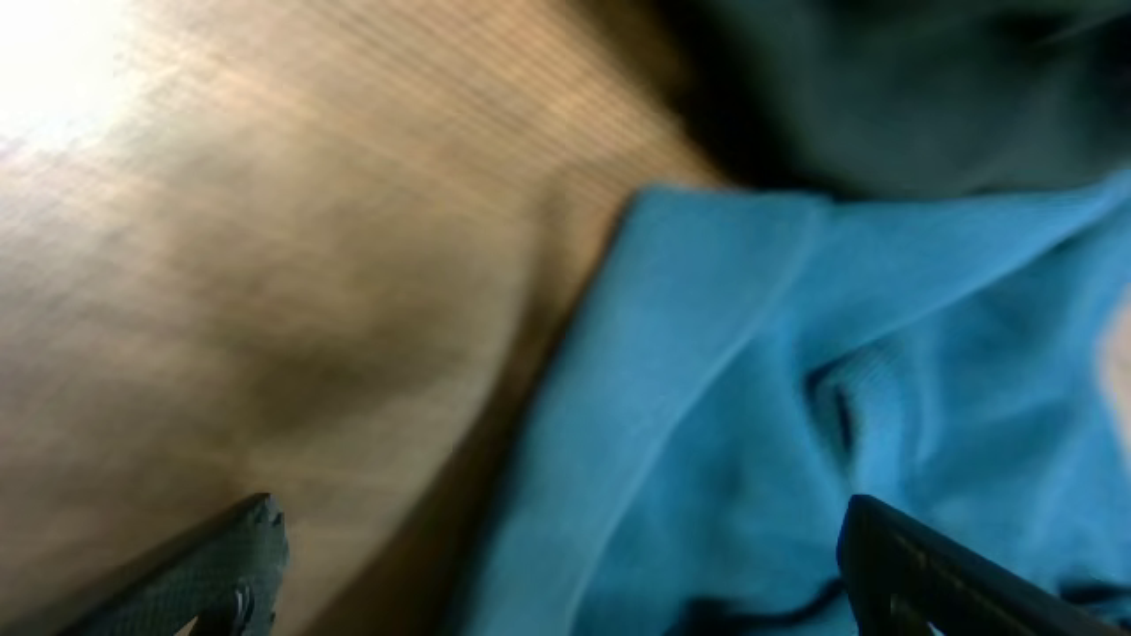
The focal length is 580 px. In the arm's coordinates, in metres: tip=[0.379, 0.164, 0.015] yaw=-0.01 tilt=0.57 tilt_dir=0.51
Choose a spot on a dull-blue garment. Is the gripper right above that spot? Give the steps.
Dull-blue garment: at (826, 350)
Going straight down, the gripper lands at: (500, 463)
Offset right in the picture ≈ 0.075 m
Offset up in the picture ≈ 0.020 m
Picture right, in the arm's axes = (cos(yaw), sin(yaw)) = (cos(-0.01), sin(-0.01)) = (1.000, -0.010)
Picture up, in the arm's axes = (-sin(yaw), cos(yaw)) = (0.010, 1.000)
Move = offset right × picture right + offset up × picture up = 0.075 × (1.000, -0.010) + 0.020 × (0.010, 1.000) = (0.075, 0.019) m
Target = tip + move = (0.379, 0.164) + (0.075, 0.019) = (0.454, 0.183) m
Length of the move = √(0.075² + 0.019²) = 0.077 m
Lined up (within 0.02 m)? 0.077 ≥ 0.02, so no
